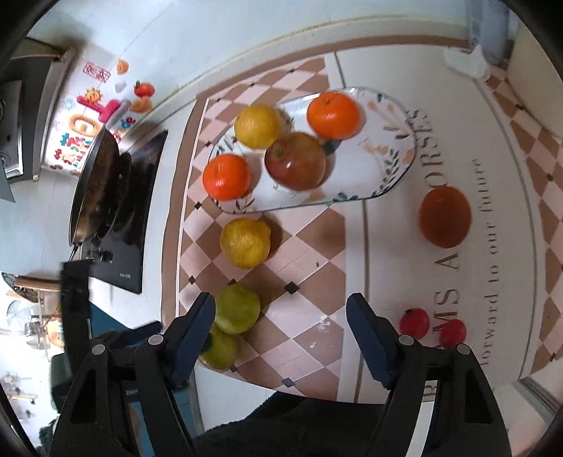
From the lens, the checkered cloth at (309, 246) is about 23.8 centimetres away.
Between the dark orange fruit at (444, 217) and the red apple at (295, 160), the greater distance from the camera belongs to the red apple.
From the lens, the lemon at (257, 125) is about 22.7 centimetres away.
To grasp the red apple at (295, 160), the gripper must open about 6.2 centimetres.
